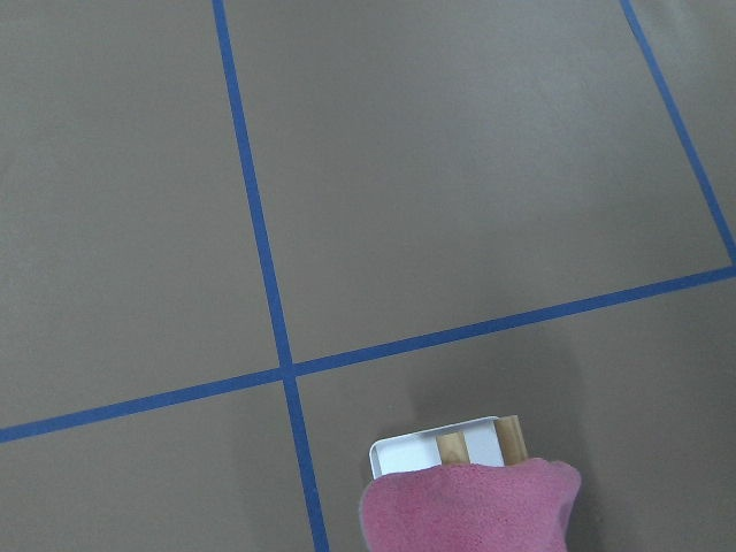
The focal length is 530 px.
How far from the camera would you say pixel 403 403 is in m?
0.418

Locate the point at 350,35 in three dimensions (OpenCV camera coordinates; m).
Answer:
(-0.018, -0.233, 0.510)

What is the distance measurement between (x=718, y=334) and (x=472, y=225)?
0.225 m

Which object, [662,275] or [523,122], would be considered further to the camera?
[523,122]

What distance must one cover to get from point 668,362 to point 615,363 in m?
0.045

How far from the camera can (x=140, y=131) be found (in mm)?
469

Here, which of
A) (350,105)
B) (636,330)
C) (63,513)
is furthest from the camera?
(350,105)

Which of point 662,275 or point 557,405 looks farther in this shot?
point 662,275

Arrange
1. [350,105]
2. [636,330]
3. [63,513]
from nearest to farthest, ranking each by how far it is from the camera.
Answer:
[63,513]
[636,330]
[350,105]

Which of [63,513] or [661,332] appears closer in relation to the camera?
[63,513]

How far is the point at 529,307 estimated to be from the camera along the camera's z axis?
1.460ft

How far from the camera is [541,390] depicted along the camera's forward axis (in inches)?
16.79

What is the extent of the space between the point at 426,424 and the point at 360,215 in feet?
0.593

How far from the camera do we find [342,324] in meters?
0.432

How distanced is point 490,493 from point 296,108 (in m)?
0.362

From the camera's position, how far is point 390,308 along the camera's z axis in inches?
17.23

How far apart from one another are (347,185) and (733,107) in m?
0.382

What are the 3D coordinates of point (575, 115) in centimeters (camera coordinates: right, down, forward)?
(19.3, -15.3, 49.9)

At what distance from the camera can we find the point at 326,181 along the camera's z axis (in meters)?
0.466

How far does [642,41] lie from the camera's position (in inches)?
20.76

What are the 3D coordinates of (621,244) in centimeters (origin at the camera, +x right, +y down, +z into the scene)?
(22.0, -3.0, 46.5)

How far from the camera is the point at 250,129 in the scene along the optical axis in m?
0.475

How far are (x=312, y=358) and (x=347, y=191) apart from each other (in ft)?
0.483
